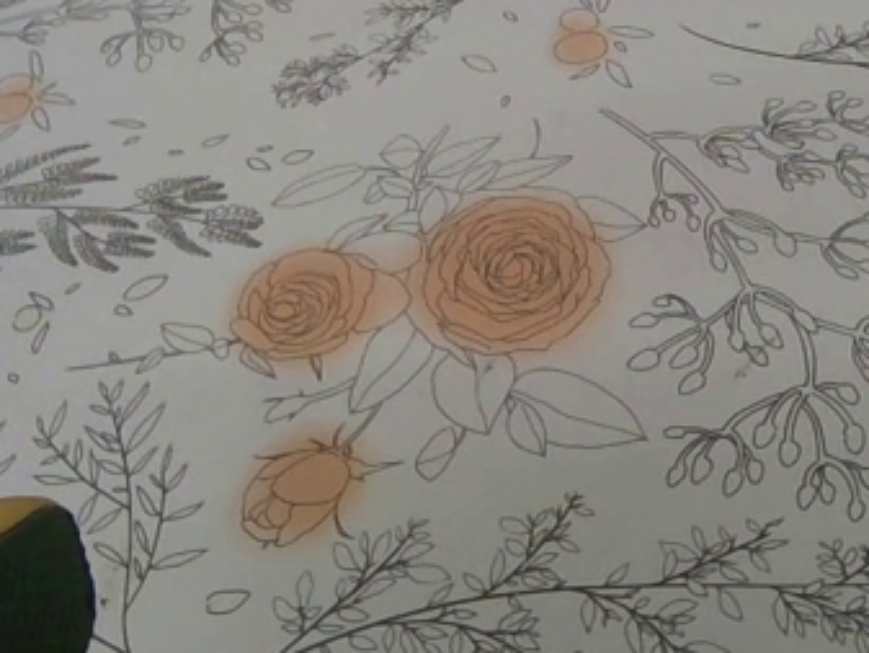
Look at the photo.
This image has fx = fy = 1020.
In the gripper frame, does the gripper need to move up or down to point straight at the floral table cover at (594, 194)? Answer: Down.
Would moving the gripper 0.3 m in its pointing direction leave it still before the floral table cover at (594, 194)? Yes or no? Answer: No.
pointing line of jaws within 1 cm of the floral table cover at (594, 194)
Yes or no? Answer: No.
